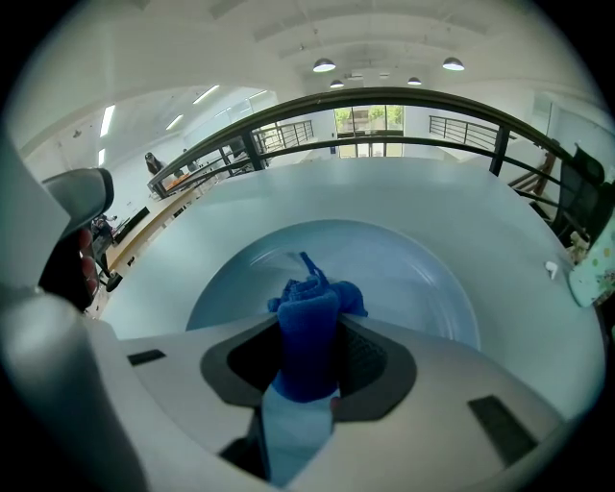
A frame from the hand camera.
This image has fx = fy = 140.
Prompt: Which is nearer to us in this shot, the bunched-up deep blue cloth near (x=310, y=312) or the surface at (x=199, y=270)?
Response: bunched-up deep blue cloth near (x=310, y=312)

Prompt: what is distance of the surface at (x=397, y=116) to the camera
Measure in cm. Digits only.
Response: 434.2

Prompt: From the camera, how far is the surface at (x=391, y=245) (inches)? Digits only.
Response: 5.7

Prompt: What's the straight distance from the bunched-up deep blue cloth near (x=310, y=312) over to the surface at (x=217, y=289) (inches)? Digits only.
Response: 4.8

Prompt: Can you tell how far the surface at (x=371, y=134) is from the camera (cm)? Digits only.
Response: 531.9

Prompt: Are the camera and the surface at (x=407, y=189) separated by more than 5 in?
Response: yes

